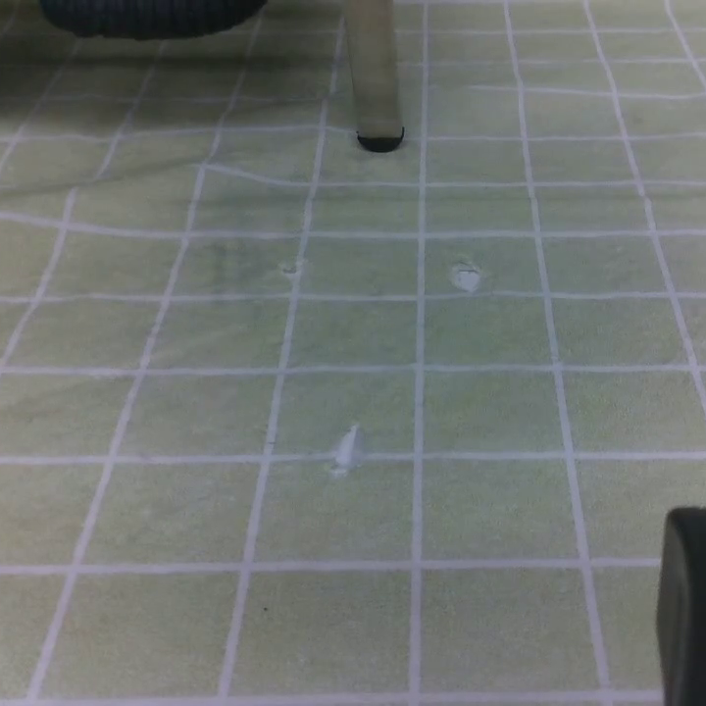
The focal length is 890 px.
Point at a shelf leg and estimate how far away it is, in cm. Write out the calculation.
Position in the image: (376, 89)
Endpoints: (350, 72), (398, 69)
Span in pixels = √((398 − 350)² + (72 − 69)²) = 48 px
Actual span ≈ 1.9 cm
Depth = focal length × actual span ÷ span in pixels = 890 × 1.9 ÷ 48 = 35.2 cm
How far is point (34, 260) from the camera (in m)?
0.323
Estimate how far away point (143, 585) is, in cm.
22.4
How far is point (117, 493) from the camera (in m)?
0.245
